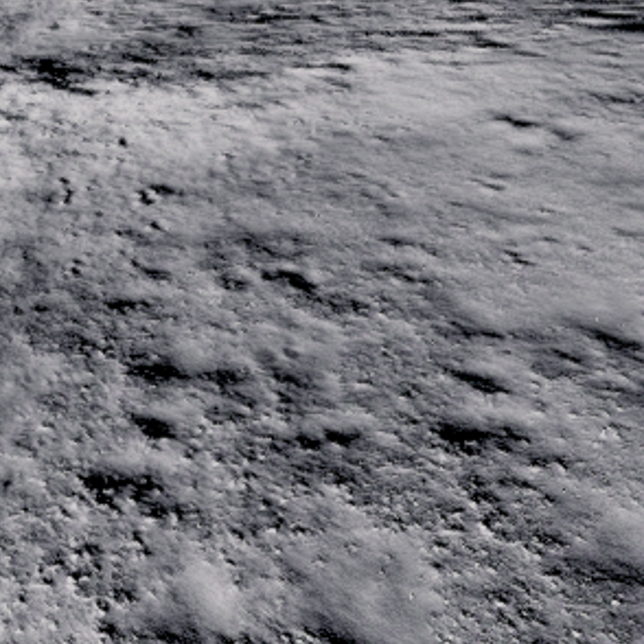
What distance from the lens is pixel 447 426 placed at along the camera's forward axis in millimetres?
8346

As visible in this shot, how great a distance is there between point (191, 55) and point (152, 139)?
922 centimetres

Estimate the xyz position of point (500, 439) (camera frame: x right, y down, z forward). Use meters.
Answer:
(1.94, 1.36, 8.13)

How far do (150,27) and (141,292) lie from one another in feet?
79.5

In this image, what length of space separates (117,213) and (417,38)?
14848 millimetres

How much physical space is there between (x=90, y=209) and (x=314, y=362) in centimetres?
753

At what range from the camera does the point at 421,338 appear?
991 centimetres

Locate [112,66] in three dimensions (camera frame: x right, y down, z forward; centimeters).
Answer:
(-774, -918, 2574)

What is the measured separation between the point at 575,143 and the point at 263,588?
1254 cm

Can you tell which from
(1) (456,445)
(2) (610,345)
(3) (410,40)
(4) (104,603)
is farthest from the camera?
(3) (410,40)

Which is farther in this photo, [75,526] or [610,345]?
[610,345]

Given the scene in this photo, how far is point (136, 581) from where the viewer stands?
6460mm

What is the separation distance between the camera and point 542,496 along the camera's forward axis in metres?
7.39

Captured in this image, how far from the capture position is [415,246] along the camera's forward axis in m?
12.3

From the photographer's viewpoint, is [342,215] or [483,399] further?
[342,215]

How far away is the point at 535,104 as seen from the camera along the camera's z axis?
59.9 ft

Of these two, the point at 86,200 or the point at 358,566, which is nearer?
the point at 358,566

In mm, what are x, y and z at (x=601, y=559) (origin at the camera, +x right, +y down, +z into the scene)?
(2522, 2222, 6696)

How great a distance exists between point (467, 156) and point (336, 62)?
371 inches

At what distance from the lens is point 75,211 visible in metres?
14.5

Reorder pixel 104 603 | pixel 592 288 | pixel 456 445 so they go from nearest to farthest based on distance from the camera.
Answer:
pixel 104 603, pixel 456 445, pixel 592 288

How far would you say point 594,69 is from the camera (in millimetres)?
20343

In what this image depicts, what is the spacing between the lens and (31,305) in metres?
11.2
